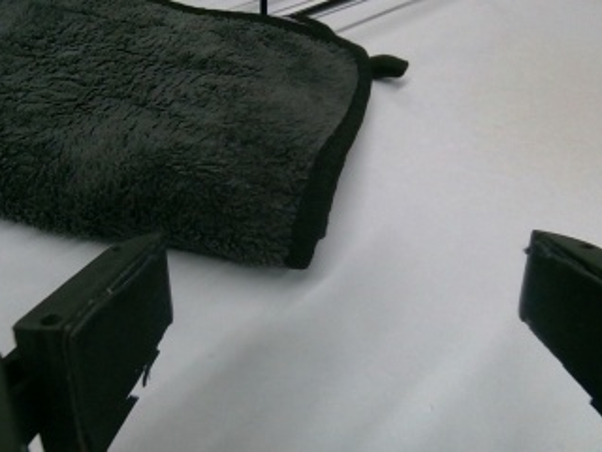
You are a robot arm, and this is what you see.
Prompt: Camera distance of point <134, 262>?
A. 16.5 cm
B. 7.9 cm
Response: B.

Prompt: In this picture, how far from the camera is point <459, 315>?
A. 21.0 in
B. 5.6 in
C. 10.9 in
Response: B.

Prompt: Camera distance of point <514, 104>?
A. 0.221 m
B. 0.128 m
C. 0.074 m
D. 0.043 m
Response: A.

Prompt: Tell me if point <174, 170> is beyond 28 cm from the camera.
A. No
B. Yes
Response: A.

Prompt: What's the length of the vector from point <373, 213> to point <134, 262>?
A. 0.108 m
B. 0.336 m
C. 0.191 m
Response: A.

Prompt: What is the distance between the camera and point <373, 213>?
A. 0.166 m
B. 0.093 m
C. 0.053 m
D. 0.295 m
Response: A.

